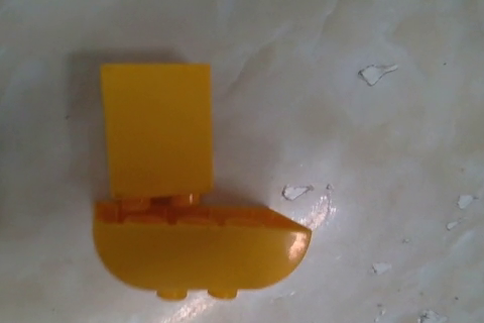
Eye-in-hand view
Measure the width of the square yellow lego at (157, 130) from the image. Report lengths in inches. About 1.2 inches across.
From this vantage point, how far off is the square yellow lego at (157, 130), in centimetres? Roughly 11.6 centimetres from the viewpoint.
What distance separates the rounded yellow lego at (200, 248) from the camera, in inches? 4.4 inches.
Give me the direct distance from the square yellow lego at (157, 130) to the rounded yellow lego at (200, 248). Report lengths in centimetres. Straight line: 3.6 centimetres.
